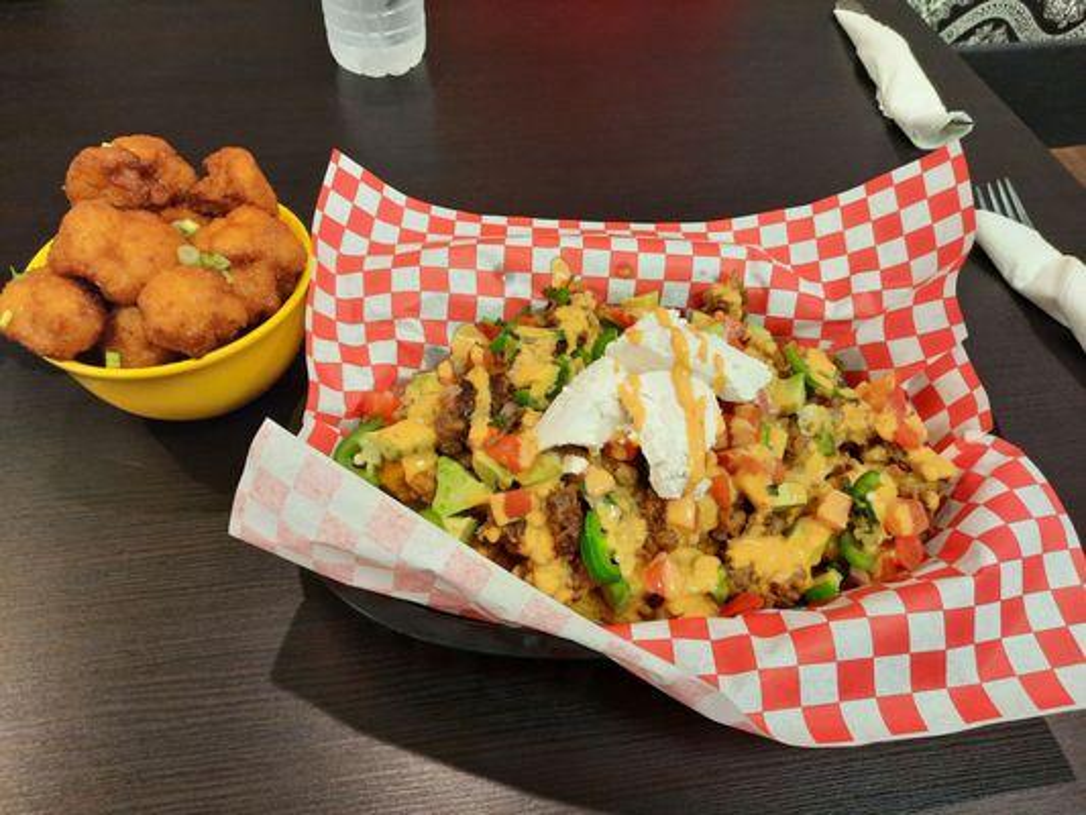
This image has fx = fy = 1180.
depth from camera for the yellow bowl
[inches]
18.5
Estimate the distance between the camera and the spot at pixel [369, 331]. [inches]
20.6
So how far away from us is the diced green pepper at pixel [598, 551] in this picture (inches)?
17.2
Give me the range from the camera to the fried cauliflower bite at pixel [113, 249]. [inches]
18.1
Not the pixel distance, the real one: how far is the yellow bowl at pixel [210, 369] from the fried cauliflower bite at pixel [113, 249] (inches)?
2.3
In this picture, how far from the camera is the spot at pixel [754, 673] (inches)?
16.3
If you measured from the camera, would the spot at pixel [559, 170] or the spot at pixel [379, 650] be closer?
spot at pixel [379, 650]
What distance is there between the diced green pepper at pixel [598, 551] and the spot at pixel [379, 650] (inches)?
3.7
